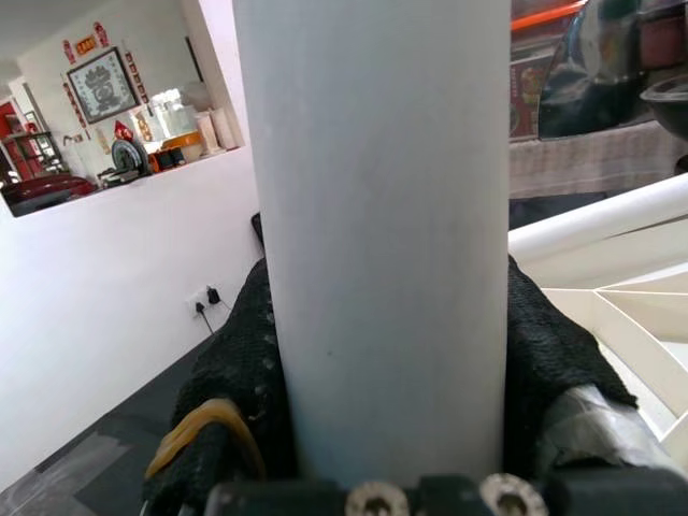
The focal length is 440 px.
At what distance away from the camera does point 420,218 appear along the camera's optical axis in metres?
0.06

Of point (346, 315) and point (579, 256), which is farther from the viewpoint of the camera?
point (579, 256)

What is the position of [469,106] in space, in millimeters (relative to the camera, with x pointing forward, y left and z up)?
(62, -18, 21)

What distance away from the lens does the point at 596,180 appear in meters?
0.90

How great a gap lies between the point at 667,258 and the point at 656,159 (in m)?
0.66

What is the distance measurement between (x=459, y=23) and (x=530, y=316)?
44 mm

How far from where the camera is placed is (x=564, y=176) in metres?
0.94

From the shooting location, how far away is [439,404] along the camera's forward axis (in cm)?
5.6

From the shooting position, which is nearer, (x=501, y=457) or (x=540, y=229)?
(x=501, y=457)

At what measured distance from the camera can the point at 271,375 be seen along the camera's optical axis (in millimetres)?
61

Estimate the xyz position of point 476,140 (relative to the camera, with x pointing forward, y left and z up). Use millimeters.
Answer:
(62, -19, 17)

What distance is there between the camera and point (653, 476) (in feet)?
0.20

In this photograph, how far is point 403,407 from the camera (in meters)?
0.06

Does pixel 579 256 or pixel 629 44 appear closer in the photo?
pixel 579 256

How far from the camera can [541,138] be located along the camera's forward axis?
3.061 ft

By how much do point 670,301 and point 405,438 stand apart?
0.807ft

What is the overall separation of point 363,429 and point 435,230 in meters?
0.03

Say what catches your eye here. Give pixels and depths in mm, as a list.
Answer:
- leg (377,214): 55 mm
